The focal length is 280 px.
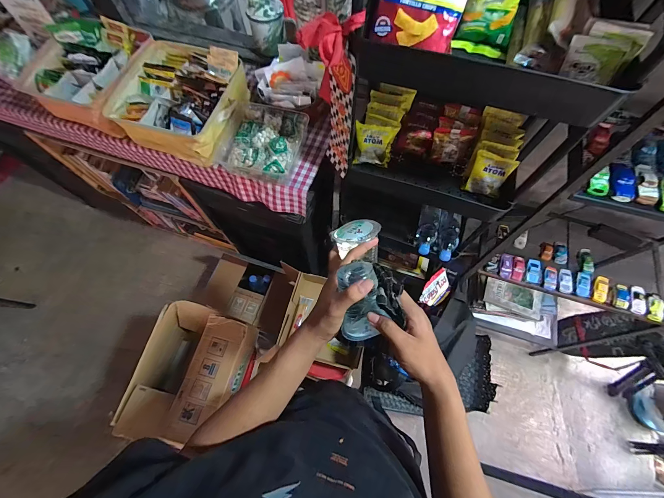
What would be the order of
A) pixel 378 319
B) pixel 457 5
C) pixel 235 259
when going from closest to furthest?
pixel 378 319 → pixel 457 5 → pixel 235 259

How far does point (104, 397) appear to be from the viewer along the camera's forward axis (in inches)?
55.58

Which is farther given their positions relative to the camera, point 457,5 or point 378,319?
point 457,5

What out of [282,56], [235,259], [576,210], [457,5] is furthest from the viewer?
[235,259]

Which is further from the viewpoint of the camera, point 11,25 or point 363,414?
point 11,25

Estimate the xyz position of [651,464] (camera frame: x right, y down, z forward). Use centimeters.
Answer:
(148.0, 99.9, 131.7)

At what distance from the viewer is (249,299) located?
1249 millimetres

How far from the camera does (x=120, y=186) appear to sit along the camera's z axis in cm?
119.6

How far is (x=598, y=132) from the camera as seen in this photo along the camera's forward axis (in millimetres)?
593

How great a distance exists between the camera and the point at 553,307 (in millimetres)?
1242

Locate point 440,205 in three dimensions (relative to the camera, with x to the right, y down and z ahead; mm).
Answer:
(370, -148, 970)

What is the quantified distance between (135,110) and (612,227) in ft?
4.888

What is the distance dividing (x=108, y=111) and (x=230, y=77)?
0.321 meters

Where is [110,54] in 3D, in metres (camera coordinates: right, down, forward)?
(-0.635, -0.560, 0.817)

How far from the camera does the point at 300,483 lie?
0.867 ft

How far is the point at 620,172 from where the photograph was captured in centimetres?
56.2

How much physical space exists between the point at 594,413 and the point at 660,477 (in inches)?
15.14

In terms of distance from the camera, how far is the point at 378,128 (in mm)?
707

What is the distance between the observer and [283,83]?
2.484 ft

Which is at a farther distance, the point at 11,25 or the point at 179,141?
the point at 11,25

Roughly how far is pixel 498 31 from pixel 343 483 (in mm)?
687

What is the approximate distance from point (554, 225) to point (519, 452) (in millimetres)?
1048

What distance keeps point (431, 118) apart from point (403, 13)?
32.6 centimetres
